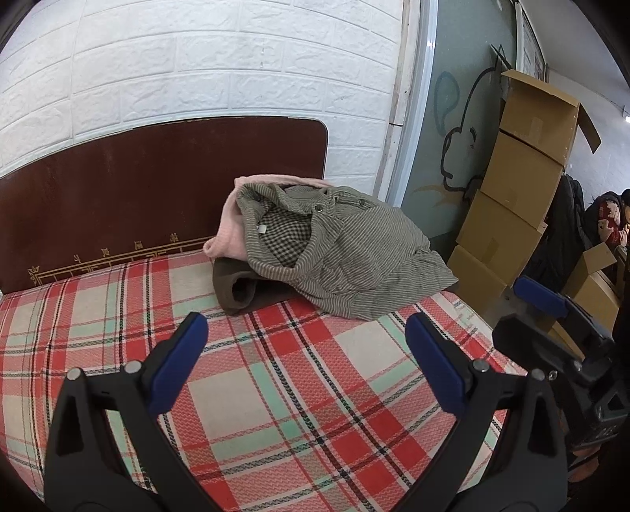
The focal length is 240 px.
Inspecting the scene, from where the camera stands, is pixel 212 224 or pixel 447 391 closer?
pixel 447 391

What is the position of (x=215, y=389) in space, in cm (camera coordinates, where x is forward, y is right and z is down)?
(24.0, -11.1, 16.5)

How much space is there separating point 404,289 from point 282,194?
10.06 inches

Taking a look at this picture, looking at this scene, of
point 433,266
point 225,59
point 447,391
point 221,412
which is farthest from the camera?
point 433,266

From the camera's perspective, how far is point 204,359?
0.881 feet

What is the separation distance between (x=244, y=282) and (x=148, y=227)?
22.9cm

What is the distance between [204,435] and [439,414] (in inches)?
11.43

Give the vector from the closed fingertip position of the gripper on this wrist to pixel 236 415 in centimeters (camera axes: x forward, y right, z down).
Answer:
(8.8, -8.1, 15.0)

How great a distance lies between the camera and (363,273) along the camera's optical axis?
1.188 ft

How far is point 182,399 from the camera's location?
0.218 metres

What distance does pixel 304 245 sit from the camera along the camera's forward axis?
329 mm

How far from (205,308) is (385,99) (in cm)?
61.4

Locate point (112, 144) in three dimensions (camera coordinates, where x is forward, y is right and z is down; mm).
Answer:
(263, -313, -171)

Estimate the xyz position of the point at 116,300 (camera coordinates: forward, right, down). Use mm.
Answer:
(301, -317, 81)

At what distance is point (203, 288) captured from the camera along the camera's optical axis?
1.200ft

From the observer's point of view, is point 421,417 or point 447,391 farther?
point 421,417

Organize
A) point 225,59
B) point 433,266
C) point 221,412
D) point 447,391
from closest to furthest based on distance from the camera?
point 447,391, point 221,412, point 225,59, point 433,266

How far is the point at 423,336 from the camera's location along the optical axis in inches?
3.43

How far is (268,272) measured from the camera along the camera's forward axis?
291 mm

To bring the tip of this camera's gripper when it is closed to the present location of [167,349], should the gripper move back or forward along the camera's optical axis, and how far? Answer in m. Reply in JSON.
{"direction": "back", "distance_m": 0.058}

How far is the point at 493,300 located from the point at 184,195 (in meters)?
1.340

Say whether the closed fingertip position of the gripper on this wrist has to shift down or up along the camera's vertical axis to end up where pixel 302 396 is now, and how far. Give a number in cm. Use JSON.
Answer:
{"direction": "down", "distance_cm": 13.8}

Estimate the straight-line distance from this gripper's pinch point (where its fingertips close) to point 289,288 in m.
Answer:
0.247

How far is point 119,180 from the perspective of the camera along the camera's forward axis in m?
0.299

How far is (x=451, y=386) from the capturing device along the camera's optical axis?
2.42 inches

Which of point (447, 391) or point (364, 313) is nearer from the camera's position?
point (447, 391)

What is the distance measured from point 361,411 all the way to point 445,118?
902mm
